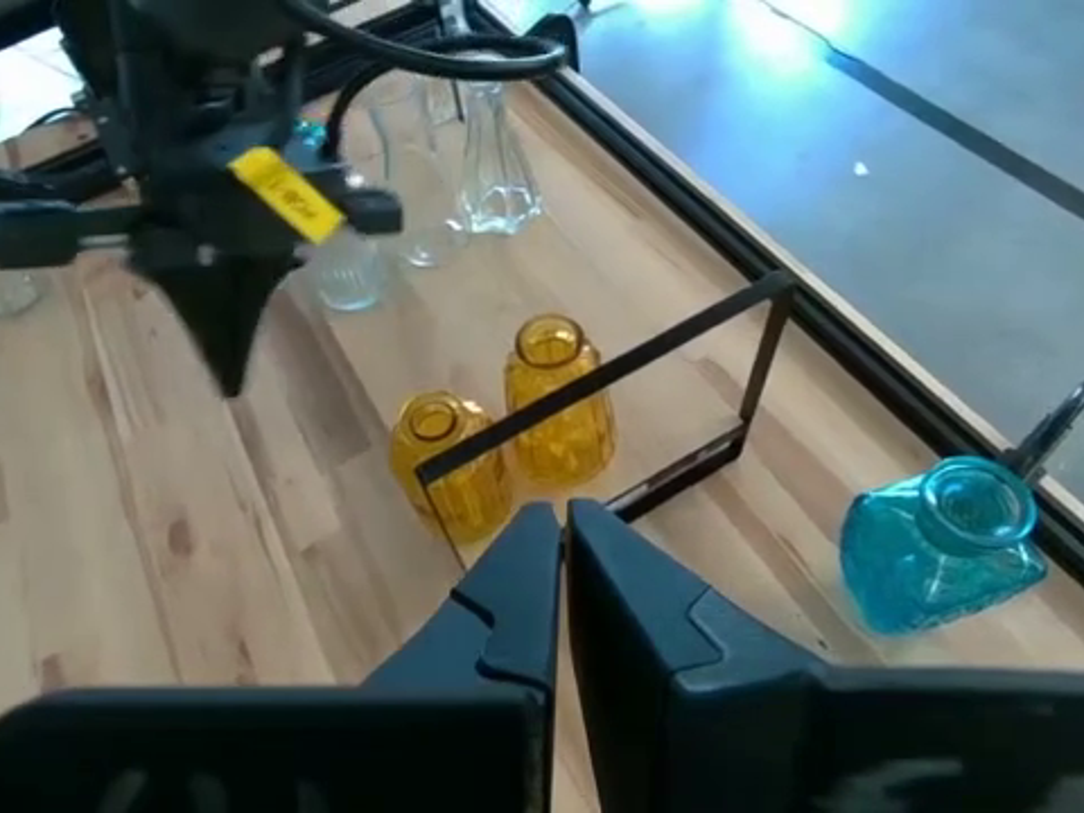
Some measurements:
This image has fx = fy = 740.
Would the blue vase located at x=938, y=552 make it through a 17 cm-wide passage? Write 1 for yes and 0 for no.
1
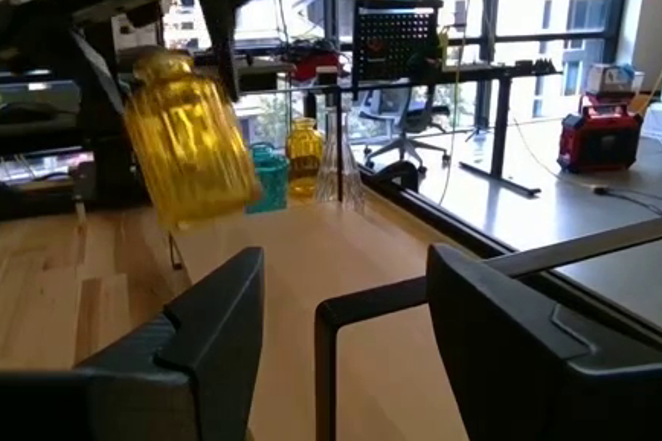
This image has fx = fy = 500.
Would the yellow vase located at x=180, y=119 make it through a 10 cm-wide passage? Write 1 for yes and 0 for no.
1
